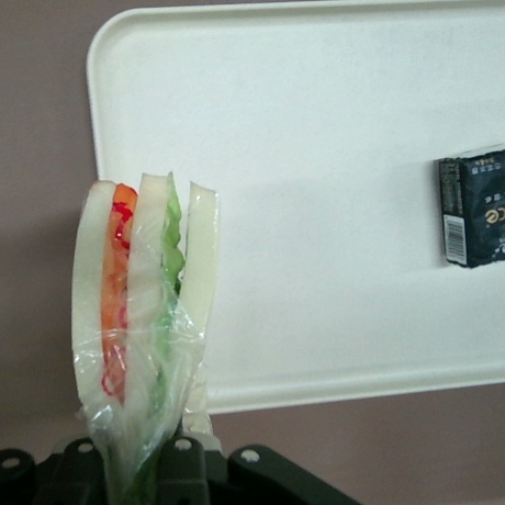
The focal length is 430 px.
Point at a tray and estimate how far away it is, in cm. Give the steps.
Pixel: (314, 112)
Edge pixels: (317, 3), (333, 400)
Span in pixels = √((333 - 317)² + (400 - 3)²) = 397 px
Actual span ≈ 27.3 cm
Depth = focal length · actual span / span in pixels = 430 · 27.3 / 397 = 29.6 cm
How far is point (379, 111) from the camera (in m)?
0.28
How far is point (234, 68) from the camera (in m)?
0.27
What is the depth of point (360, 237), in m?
0.30
